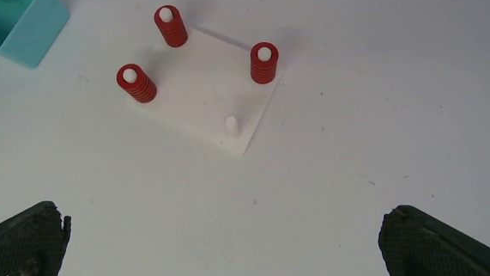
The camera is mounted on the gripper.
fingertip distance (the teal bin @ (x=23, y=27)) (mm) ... 404
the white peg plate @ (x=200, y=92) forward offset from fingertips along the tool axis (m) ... 0.310
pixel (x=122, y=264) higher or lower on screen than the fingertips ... lower
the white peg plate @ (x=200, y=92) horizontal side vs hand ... left
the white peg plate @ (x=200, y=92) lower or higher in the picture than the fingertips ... higher
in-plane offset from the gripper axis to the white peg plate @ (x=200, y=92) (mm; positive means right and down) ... -23, 97
